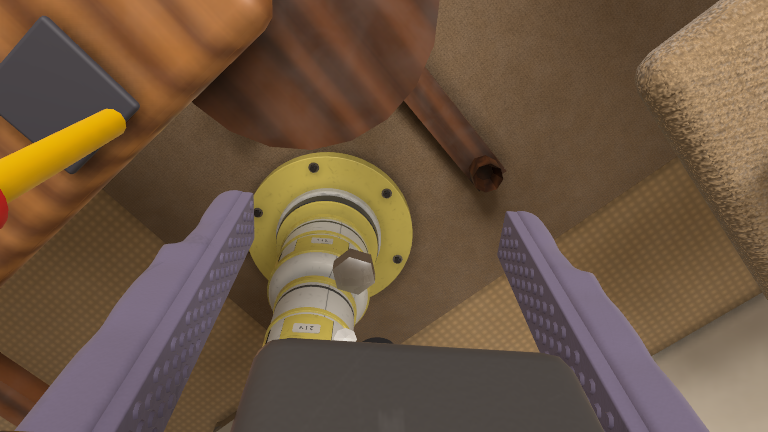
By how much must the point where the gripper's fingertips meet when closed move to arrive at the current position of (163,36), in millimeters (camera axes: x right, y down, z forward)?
(-171, -144, 233)

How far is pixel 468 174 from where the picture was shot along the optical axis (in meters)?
1.21

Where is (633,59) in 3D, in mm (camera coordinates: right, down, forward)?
(560, -351, 1151)

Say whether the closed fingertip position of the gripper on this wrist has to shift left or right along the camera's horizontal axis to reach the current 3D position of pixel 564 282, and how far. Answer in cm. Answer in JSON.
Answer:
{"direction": "right", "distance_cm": 4.6}

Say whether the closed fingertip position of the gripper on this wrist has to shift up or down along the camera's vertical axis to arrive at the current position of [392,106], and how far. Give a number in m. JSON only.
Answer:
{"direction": "up", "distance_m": 0.107}

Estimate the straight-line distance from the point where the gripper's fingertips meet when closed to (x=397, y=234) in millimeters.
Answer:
1122

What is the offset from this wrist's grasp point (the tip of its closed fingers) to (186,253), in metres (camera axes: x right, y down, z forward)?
(-0.046, 0.006, -0.045)

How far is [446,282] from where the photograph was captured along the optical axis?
4.561ft

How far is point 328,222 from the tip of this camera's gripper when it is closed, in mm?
969

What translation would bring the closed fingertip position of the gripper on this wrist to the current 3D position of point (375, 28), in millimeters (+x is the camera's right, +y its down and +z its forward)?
(-6, -170, 290)

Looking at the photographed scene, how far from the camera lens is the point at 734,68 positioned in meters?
0.63

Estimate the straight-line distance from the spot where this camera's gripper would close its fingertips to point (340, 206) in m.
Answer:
1.02

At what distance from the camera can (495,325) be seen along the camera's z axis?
1.47 metres

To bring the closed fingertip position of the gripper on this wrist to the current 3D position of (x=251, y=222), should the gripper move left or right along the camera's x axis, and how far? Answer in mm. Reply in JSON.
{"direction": "left", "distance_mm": 41}

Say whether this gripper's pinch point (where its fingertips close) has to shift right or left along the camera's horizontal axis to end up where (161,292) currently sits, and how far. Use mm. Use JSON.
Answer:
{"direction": "left", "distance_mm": 45}

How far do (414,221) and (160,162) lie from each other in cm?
63.8

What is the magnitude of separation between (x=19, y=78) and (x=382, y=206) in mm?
911

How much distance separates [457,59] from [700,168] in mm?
589

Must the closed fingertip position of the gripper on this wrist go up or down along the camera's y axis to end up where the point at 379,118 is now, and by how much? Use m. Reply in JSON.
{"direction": "up", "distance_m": 0.096}

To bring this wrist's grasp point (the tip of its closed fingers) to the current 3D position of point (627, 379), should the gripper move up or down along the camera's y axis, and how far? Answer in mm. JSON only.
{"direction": "down", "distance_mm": 28}
